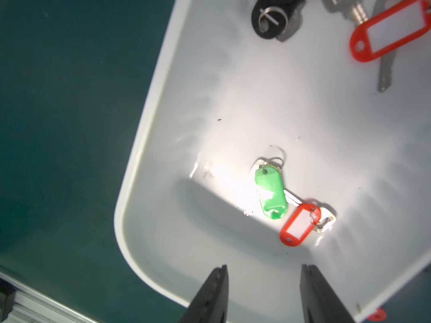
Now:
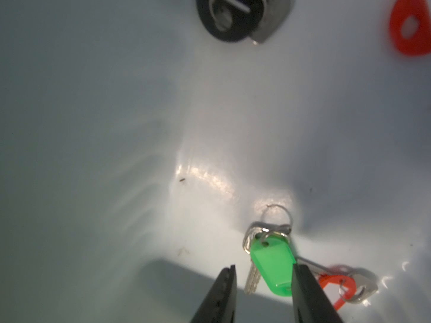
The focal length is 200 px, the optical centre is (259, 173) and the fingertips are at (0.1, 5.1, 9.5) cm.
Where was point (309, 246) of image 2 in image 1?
[293, 180]
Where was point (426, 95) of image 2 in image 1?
[369, 86]
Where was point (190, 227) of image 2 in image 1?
[216, 156]
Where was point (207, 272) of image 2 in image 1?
[221, 194]
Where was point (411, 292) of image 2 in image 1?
[356, 221]
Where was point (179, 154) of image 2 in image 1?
[221, 101]
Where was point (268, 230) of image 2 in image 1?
[268, 163]
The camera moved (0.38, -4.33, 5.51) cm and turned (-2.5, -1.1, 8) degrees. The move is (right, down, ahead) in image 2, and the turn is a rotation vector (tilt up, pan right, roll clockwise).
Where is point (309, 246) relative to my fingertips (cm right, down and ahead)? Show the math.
Match in image 1: (293, 180)
Lens distortion: small
With the camera's turn undone = (293, 180) rotated by (2.5, 1.1, -8) degrees = (297, 166)
Disparity in y = 166 - 246 = -80 px
Pixels from centre = 166 - 173 = -7 px
Depth = (focal length × move down - pixels from centre × move ahead) / disparity = (200 × (-4.33) - (-7) × 5.51) / (-80) = (-866 - (-38.57)) / (-80) = -827.43 / (-80) = 10.3 cm
Right of the camera ≈ 2.6 cm
Down from the camera ≈ 3.5 cm
From the fingertips = (right, down, depth) - fingertips = (2.6, 3.5, 10.3) - (0.1, 5.1, 9.5) = (2.5, -1.6, 0.8) cm
Would the fingertips close on that exact spot? maybe
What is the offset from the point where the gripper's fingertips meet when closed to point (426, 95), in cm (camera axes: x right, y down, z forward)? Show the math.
Match in image 1: (369, 86)
Lens distortion: small
With the camera's turn undone = (369, 86) rotated by (2.5, 1.1, -8) degrees = (362, 59)
Disparity in x = 362 - 426 = -64 px
Pixels from centre = 362 - 259 = 103 px
Depth = (focal length × move right - pixels from centre × move ahead) / disparity = (200 × 0.38 - 103 × 5.51) / (-64) = (76 - 567.53) / (-64) = -491.53 / (-64) = 7.7 cm
Right of the camera ≈ 6.5 cm
Down from the camera ≈ -2.8 cm
From the fingertips = (right, down, depth) - fingertips = (6.5, -2.8, 7.7) - (0.1, 5.1, 9.5) = (6.4, -7.9, -1.8) cm
Would the fingertips close on that exact spot? no
